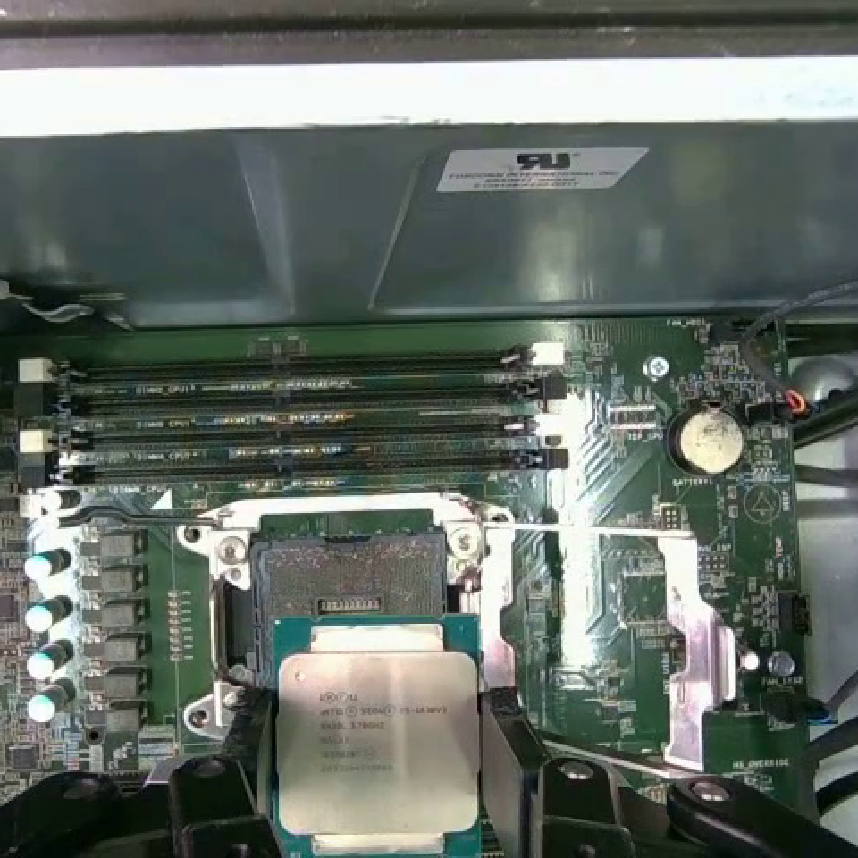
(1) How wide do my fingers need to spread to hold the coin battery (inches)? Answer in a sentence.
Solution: To fit around the coin battery, the fingers should spread 0.9 in.
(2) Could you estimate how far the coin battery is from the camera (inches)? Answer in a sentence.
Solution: The coin battery appears at a camera distance of 8.5 in.
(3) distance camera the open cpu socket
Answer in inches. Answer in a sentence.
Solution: The camera is separated from the open cpu socket by 8.5 in.
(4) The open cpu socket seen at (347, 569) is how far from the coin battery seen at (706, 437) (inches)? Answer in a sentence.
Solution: As the crow flies, the coin battery to the open cpu socket is 4.6 in.
